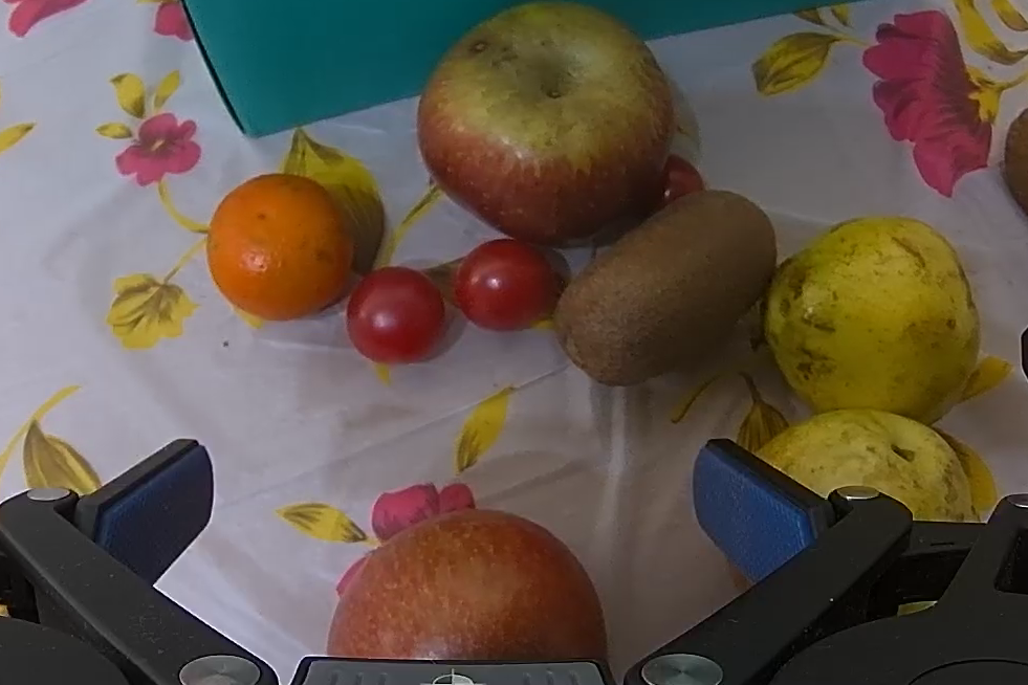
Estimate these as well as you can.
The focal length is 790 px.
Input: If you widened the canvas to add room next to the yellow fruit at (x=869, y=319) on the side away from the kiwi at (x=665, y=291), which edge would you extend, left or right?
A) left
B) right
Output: B
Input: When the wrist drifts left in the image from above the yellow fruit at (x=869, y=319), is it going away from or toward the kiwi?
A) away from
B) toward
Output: B
